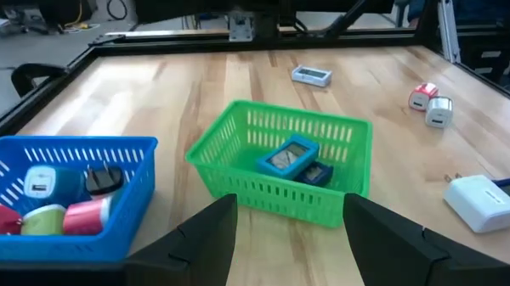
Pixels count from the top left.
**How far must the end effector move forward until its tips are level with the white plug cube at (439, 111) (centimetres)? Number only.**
25.8

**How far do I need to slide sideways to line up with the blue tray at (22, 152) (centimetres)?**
left by 24.7

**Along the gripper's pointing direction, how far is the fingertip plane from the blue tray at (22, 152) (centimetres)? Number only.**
15.0

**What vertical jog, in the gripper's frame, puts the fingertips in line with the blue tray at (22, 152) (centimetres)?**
down by 3.2

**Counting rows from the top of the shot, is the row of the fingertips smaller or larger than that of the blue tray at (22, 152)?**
larger

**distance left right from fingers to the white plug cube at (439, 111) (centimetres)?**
right by 21.3

